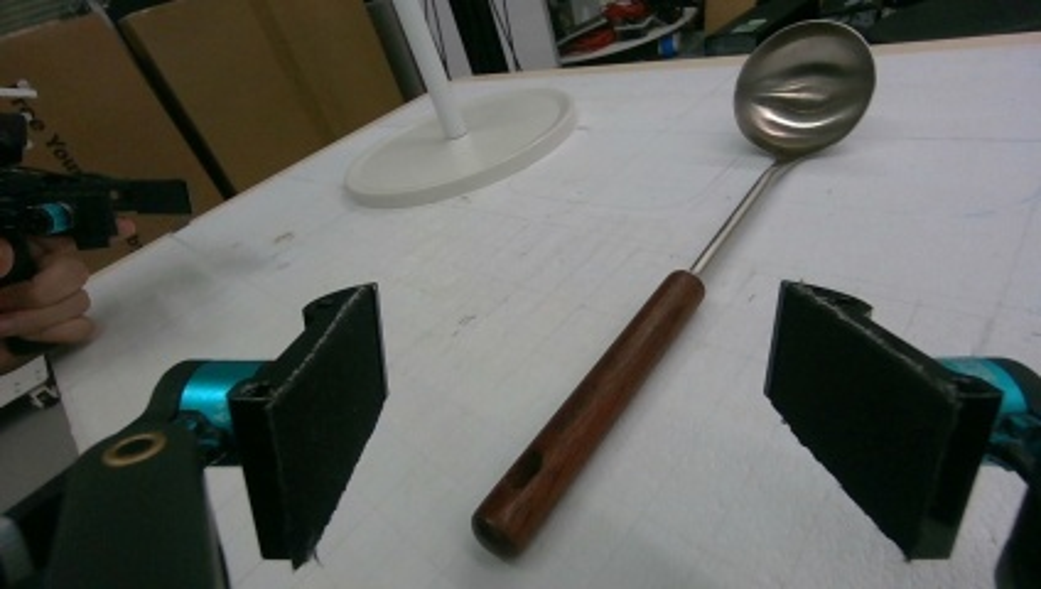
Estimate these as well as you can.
Input: Where is the ladle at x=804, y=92 located with respect to the camera? Answer as x, y, z in cm, with axes x right, y down, z forward.
Output: (15.2, -10.8, 28.4)
Input: Express the location of the wooden handle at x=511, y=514 relative to the camera as a 3D vector in cm, with the axes being x right, y down, z forward.
Output: (-0.2, 6.2, 14.9)
